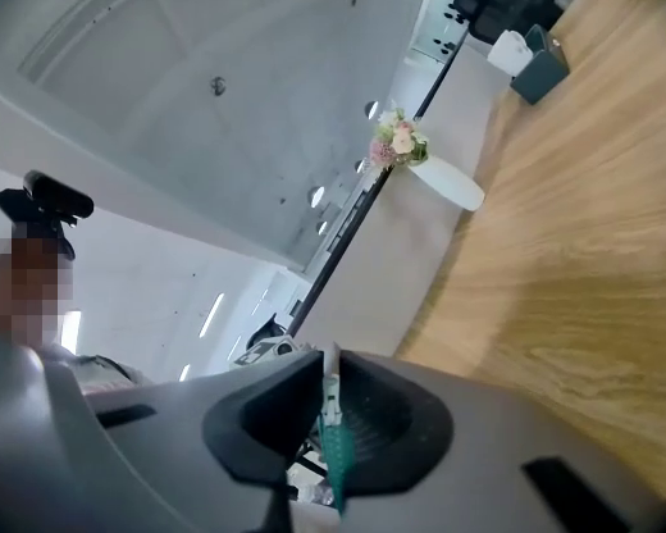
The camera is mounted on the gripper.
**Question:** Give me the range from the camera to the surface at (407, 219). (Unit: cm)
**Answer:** 47 cm

